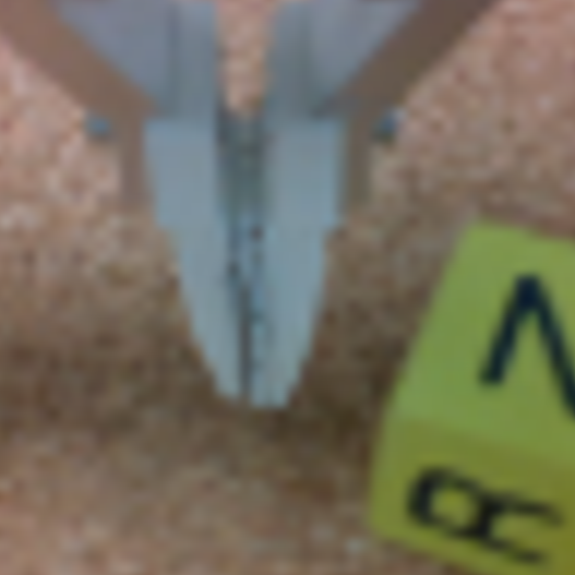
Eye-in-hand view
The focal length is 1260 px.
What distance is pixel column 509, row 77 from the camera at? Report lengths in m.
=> ~0.248 m.
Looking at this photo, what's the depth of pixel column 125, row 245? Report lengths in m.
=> ~0.218 m.
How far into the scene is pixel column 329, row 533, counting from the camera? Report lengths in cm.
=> ~18.3 cm.
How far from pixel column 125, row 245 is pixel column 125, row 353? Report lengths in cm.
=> ~2.3 cm.
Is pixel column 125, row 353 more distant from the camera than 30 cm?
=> No.
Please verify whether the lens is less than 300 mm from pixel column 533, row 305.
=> Yes.
